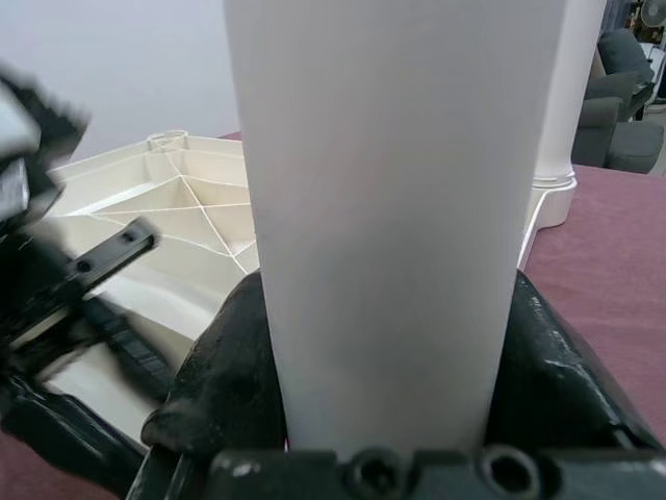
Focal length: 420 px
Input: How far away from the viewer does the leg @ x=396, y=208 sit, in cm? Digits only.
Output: 5.7
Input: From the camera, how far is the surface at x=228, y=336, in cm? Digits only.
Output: 6.1
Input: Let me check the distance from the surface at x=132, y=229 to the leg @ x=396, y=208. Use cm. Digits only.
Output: 14.9
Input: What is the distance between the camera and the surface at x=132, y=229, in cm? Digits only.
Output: 17.3
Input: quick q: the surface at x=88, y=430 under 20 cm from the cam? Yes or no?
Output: Yes
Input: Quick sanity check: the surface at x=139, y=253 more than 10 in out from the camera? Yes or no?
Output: No
